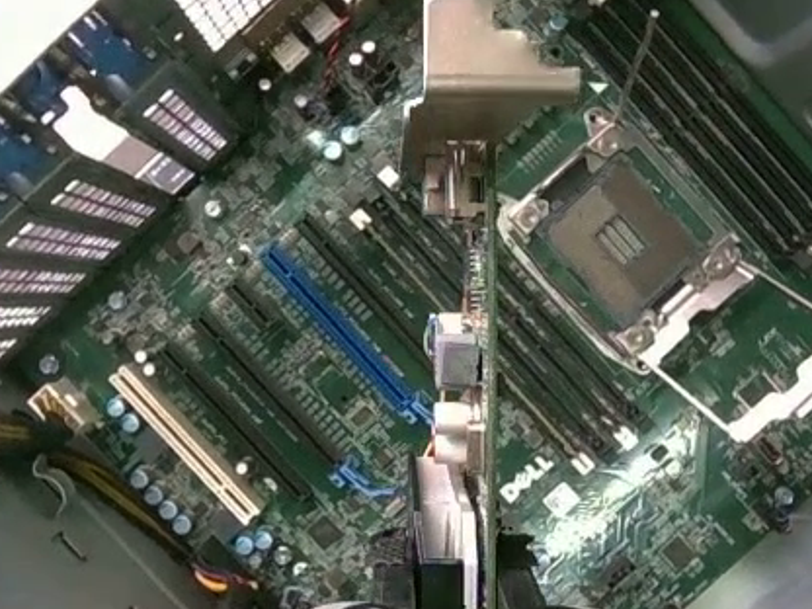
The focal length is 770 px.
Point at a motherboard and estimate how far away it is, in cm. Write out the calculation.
Pixel: (248, 362)
Endpoints: (262, 96), (730, 564)
Span in the image = √((730 - 262)² + (564 - 96)²) = 662 px
True span ≈ 29.2 cm
Distance = focal length · true span / span in the image = 770 · 29.2 / 662 = 34.0 cm
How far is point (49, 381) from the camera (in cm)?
33.8
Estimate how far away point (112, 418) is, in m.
0.338
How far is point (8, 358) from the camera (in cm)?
33.3
